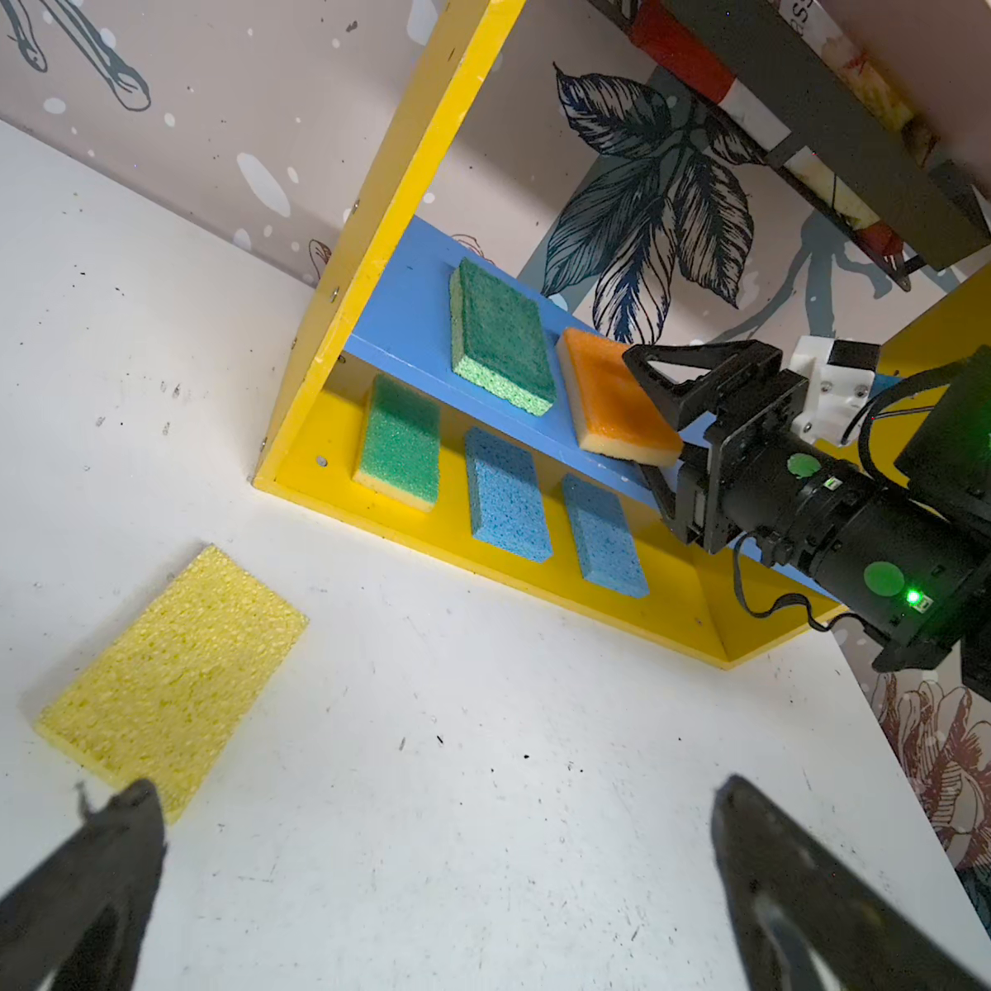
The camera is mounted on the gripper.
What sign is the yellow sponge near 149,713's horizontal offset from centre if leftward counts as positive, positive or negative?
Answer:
positive
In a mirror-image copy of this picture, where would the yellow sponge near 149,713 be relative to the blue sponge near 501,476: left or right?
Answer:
right
